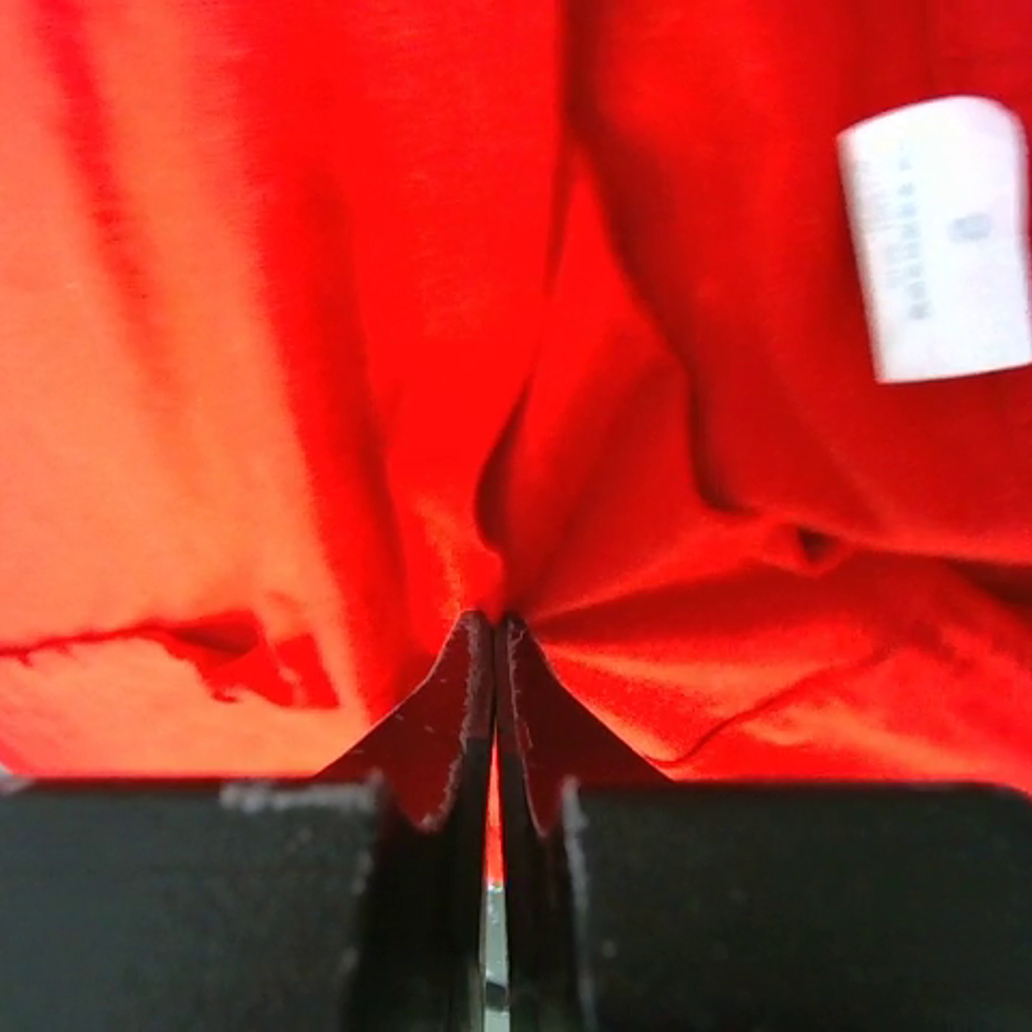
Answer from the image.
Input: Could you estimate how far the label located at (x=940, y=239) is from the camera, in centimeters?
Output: 9.5
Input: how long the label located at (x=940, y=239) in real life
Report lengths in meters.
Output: 0.032
